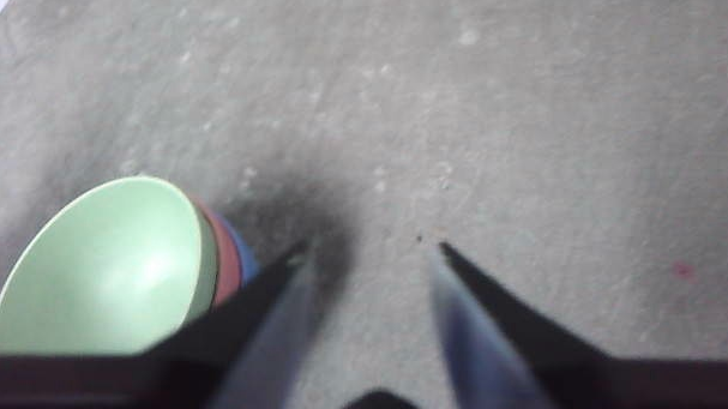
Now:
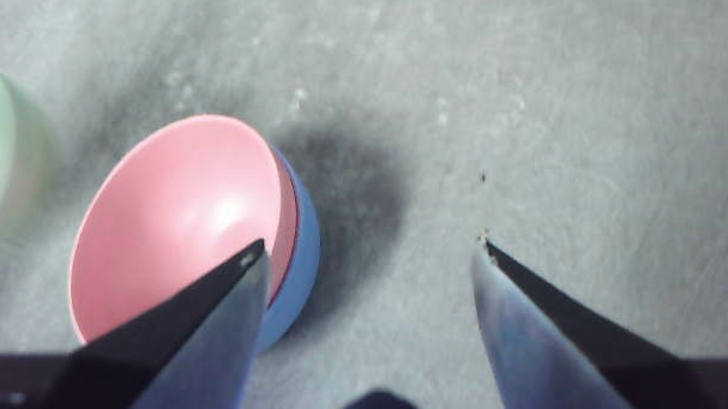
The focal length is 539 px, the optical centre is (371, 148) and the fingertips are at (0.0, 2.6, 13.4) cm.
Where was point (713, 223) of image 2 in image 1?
[618, 264]
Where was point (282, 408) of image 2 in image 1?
out of view
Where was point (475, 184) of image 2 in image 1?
[412, 244]
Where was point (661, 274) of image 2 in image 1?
[578, 314]
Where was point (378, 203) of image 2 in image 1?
[325, 270]
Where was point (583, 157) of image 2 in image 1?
[504, 213]
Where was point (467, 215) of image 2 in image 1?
[406, 273]
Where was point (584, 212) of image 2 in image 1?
[508, 263]
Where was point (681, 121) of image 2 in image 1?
[585, 177]
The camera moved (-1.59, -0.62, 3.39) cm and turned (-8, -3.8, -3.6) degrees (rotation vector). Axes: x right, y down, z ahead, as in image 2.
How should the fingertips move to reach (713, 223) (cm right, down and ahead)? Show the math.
In image 1: (618, 264)
Lens distortion: small
Corrected for the turn = (618, 264) rotated by (8, 3.8, 3.6) degrees = (651, 206)
Parallax in x = 651 − 713 = -62 px
Pixels from centre = 651 − 371 = 280 px
Depth = (focal length × move right − pixels from centre × move ahead) / parallax = (539 × (-1.59) − 280 × 3.39) / (-62) = (-857.01 − 949.2) / (-62) = -1806.21 / (-62) = 29.1 cm
Right of the camera ≈ 18.2 cm
Down from the camera ≈ 4.1 cm
From the fingertips = (right, down, depth) − fingertips = (18.2, 4.1, 29.1) − (0.0, 2.6, 13.4) = (18.2, 1.5, 15.7) cm
Between the fingers? no
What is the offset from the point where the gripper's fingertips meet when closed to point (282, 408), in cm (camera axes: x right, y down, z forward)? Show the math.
In image 1: out of view, so can't triangulate
Depth by eye ≈ 33.3 cm
Right of the camera = (x − centre x) × depth / focal length = (282 − 371) × 33.3 / 539 = -5.5 cm
Down from the camera = (y − centre y) × depth / focal length = (408 − 148) × 33.3 / 539 = 16.1 cm
From the fingertips = (right, down, depth) − fingertips = (-5.5, 16.1, 33.3) − (0.0, 2.6, 13.4) = (-5.5, 13.5, 19.9) cm
Between the fingers? no
